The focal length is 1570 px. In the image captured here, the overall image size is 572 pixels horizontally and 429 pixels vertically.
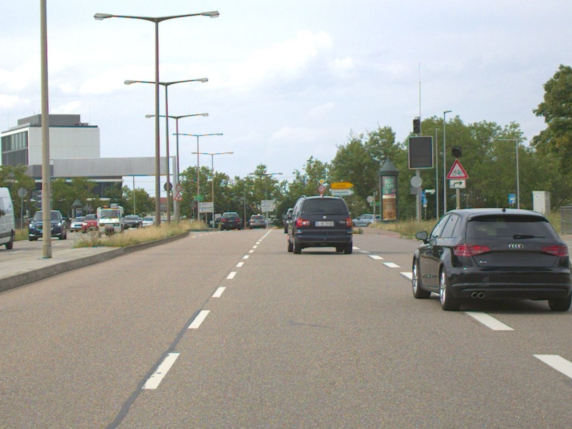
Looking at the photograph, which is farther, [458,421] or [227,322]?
[227,322]

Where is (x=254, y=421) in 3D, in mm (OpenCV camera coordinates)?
(-212, 1405, 10754)

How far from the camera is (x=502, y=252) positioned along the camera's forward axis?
20555mm

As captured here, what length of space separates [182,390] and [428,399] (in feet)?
6.40

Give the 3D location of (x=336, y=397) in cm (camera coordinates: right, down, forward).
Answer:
(39, 140, 1211)

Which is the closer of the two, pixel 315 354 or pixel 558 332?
pixel 315 354

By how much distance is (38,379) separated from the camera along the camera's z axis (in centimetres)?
1313

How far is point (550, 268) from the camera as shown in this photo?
20.6 m

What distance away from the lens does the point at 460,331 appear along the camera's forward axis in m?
18.6

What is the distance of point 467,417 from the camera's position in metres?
11.1

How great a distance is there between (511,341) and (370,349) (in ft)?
6.16

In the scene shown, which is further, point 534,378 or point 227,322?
point 227,322

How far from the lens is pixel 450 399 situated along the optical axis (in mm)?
12104

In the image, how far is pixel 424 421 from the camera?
425 inches

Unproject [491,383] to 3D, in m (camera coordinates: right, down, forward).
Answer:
(1.71, 1.40, 13.14)

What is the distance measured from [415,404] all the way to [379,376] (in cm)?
186

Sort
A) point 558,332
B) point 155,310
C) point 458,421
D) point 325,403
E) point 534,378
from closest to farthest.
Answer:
1. point 458,421
2. point 325,403
3. point 534,378
4. point 558,332
5. point 155,310

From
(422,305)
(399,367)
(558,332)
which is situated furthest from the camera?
(422,305)

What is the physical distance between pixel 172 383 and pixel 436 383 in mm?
2201

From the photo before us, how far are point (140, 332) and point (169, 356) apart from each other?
9.50 ft

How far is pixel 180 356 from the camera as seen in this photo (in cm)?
1521

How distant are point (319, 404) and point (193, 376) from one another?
1925mm

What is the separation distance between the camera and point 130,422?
416 inches
